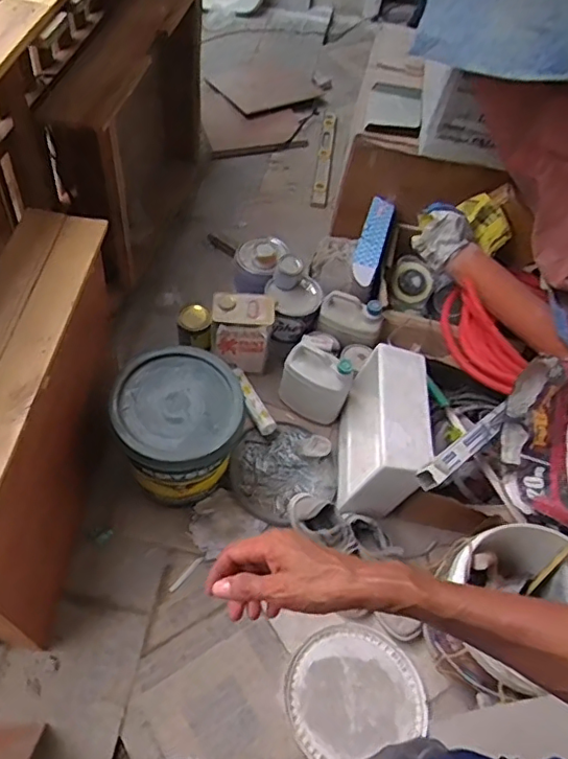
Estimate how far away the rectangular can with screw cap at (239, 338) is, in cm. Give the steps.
Endpoints: (244, 293), (245, 372)
Physical span ≈ 22.3 cm
Span in pixels = √((245 − 244)² + (372 − 293)²) = 79 px
Focal length ≈ 580 px
Distance = focal length × physical span ÷ span in pixels = 580 × 22.3 ÷ 79 = 163.7 cm
